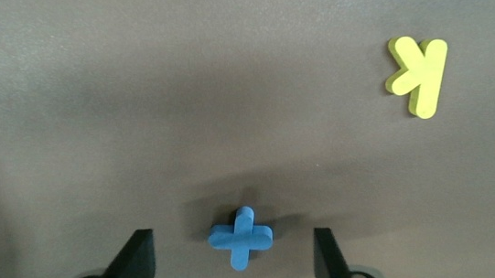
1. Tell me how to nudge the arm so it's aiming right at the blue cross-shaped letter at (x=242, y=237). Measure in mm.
Approximately 5 mm to the right and 2 mm up.
